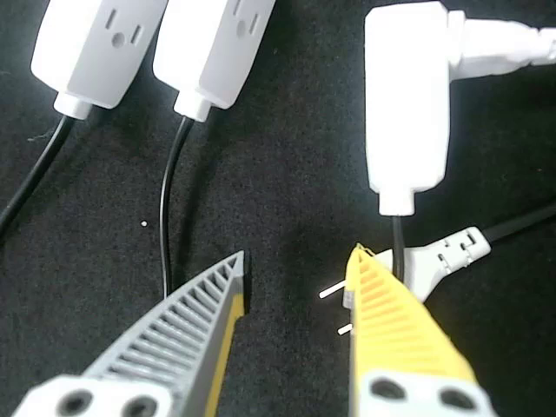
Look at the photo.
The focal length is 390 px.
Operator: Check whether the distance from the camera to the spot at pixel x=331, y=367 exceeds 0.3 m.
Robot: no
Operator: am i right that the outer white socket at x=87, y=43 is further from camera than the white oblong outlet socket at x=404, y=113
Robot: yes
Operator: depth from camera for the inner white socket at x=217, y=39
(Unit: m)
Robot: approx. 0.122 m
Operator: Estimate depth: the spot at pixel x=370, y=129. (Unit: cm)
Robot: approx. 11.1 cm
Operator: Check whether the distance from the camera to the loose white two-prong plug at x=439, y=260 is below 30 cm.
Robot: yes
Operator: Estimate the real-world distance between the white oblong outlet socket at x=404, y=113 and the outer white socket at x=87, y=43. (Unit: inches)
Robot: approx. 4.1 in
